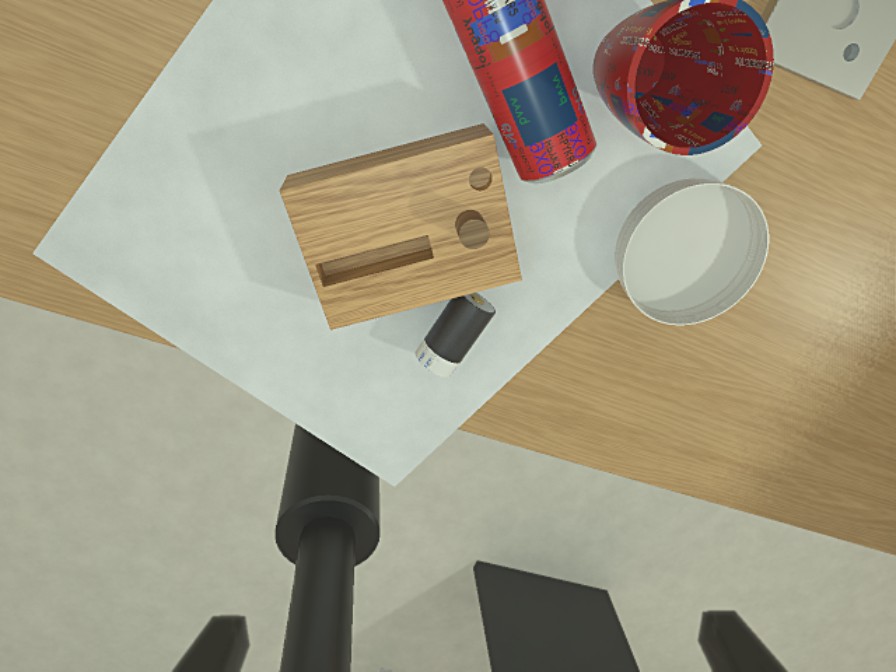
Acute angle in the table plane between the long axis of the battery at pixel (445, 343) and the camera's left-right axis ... 58 deg
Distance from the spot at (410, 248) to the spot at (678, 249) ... 202 mm
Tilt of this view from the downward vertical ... 28 deg
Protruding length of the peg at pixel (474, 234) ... 21 mm
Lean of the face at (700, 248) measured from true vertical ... 90 deg
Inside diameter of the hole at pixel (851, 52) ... 11 mm
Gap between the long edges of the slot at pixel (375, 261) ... 17 mm
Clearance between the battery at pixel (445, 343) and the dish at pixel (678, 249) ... 95 mm
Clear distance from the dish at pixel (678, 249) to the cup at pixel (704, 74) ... 53 mm
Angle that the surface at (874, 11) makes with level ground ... 0 deg
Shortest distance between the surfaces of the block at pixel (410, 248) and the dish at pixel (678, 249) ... 76 mm
